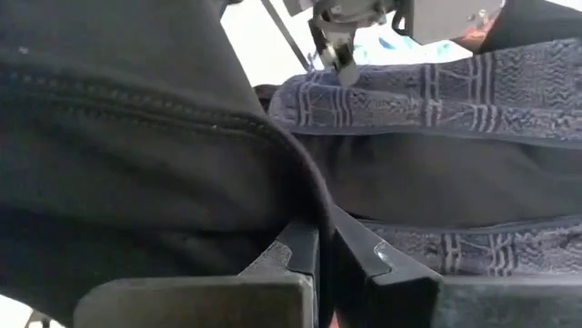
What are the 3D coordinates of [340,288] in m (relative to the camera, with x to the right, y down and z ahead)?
(0.013, 0.033, 0.080)

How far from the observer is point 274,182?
0.118 m

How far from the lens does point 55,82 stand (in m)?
0.092

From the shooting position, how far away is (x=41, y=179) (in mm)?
102

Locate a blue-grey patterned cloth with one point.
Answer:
(436, 91)

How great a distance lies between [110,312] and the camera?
1.43 inches

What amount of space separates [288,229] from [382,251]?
0.026 meters

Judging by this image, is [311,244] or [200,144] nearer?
[311,244]

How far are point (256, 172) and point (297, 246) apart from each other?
51mm

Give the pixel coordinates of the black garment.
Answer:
(304, 205)

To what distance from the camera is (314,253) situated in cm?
6.8

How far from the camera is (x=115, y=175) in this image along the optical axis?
0.110 meters

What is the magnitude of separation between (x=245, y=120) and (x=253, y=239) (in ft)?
0.179

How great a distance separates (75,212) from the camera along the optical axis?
109mm

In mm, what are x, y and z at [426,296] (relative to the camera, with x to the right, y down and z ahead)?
(17, 17, 37)

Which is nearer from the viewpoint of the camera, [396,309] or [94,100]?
[396,309]

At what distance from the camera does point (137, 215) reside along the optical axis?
0.114 meters

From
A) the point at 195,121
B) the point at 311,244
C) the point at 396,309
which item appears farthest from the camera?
the point at 195,121

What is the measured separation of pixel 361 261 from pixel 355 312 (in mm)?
14
